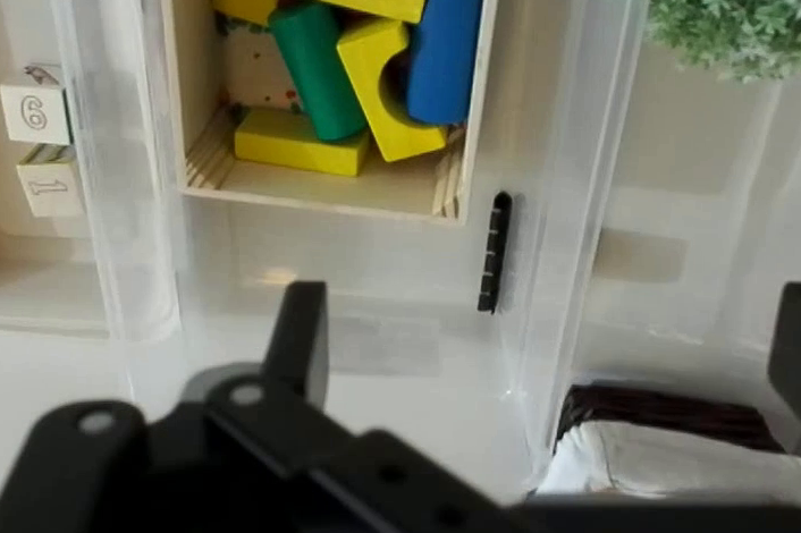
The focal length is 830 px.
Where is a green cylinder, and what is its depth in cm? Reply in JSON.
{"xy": [319, 70], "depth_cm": 36.8}
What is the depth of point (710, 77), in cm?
39.6
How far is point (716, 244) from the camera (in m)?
0.444
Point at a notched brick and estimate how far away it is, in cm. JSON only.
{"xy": [370, 93], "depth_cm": 36.9}
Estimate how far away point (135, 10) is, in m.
0.349
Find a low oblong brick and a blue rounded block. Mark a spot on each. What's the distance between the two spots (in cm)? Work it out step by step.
Low oblong brick: pixel (297, 142), depth ≈ 39.0 cm
Blue rounded block: pixel (444, 48), depth ≈ 35.7 cm
Gap across the image ≈ 7.6 cm
Depth gap = 39.0 − 35.7 = 3.3 cm
Total distance = √(gap across the image² + depth gap²) = √(7.6² + 3.3²) = 8.3 cm
